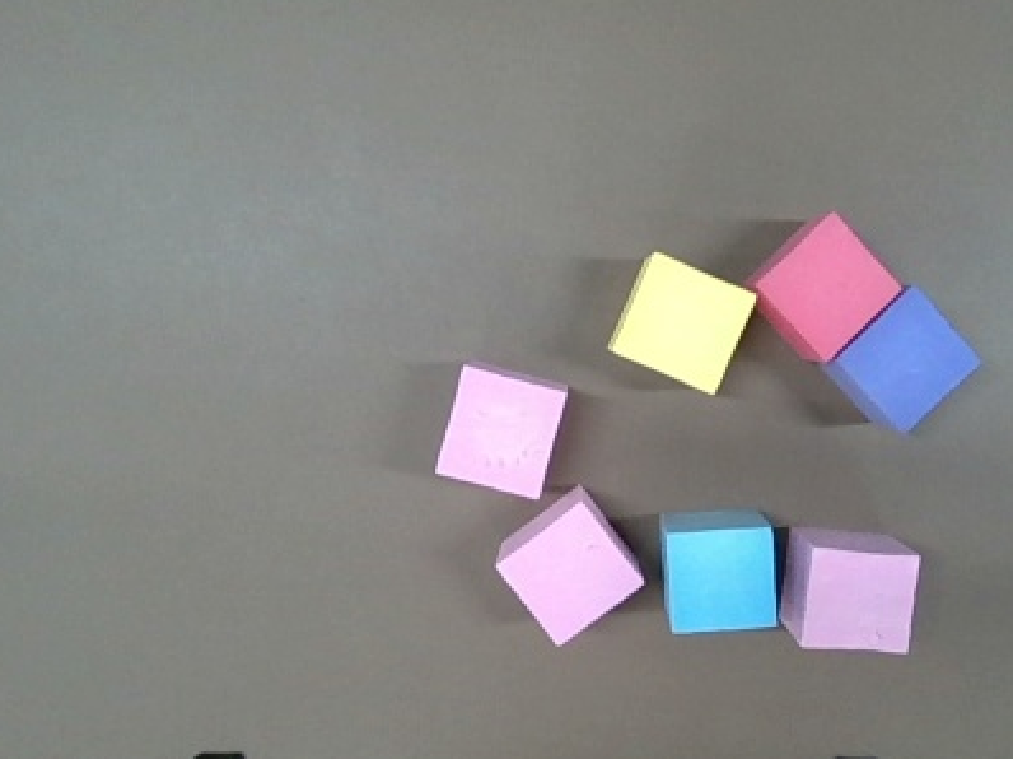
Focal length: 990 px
To shrink the gap between the blue block seen at (713,551) and the matt pink foam cube seen at (505,411), which way in the picture should the blue block seen at (713,551) be slid, left or right? left
If someone looks at this photo as it is, which side, left or right, should they search for the blue block seen at (713,551)? right
If the gripper ignored the item closer to the image's top edge, which of the blue block seen at (713,551) or the matt pink foam cube seen at (505,411) would it pick? the blue block
